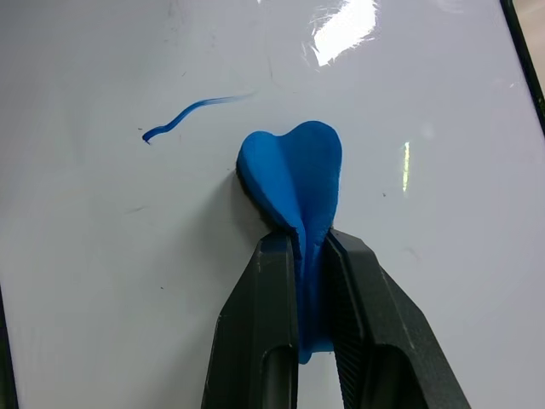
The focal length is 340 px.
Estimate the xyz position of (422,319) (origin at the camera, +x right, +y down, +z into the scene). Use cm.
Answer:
(3.0, 2.2, 6.4)

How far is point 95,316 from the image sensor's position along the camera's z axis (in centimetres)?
9.3

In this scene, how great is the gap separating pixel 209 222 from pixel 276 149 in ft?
0.102

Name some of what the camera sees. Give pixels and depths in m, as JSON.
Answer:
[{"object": "eraser", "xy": [293, 175], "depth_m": 0.102}, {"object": "short blue squiggle", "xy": [183, 115], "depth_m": 0.112}]

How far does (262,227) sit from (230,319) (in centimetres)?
4.7

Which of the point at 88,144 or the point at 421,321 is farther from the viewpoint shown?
the point at 88,144

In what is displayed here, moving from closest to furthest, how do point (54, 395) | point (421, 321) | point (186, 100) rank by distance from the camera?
point (421, 321)
point (54, 395)
point (186, 100)

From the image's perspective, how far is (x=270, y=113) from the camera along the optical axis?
0.120 meters

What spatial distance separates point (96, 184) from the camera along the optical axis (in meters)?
0.101

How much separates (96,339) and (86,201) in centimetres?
3.9

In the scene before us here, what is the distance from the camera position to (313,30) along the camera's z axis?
5.17 inches

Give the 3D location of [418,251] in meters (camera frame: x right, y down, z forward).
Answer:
(0.054, 0.017, 0.119)

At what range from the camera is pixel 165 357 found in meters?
0.094

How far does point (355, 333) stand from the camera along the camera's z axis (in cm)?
6.5

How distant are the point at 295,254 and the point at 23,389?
0.078 meters

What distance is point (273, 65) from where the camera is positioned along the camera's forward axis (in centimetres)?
12.4

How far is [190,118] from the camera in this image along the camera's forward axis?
0.368 feet

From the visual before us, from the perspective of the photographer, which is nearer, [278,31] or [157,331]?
[157,331]
